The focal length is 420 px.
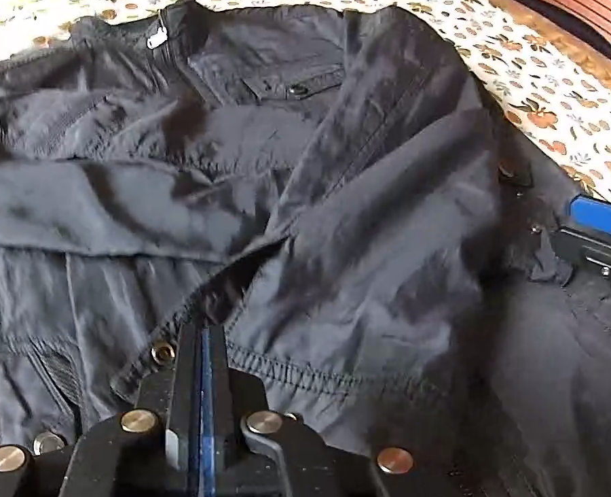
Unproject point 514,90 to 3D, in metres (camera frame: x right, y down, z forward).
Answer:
(0.262, -0.181, 0.436)

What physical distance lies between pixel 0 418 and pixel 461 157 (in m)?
0.28

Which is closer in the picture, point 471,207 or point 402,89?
point 471,207

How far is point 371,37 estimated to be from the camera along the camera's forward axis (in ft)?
0.98

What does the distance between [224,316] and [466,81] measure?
25.8 centimetres

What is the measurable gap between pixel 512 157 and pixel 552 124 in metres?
0.15

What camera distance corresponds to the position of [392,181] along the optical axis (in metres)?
0.21

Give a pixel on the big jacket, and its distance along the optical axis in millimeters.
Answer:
[213, 202], 237 millimeters

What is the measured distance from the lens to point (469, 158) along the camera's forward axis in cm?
23.2

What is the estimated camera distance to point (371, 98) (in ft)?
0.84

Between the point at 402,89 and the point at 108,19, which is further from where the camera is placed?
the point at 108,19

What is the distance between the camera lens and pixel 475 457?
5.78 inches

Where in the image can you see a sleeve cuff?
[268,372]

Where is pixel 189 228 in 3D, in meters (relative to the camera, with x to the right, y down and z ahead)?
(-0.062, -0.011, 0.219)

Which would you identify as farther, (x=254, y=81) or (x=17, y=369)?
(x=254, y=81)

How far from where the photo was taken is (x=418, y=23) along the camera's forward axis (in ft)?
1.02

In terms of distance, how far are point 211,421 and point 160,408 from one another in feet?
0.04

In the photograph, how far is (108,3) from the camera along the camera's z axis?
0.53 metres

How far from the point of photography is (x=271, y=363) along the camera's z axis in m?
0.17
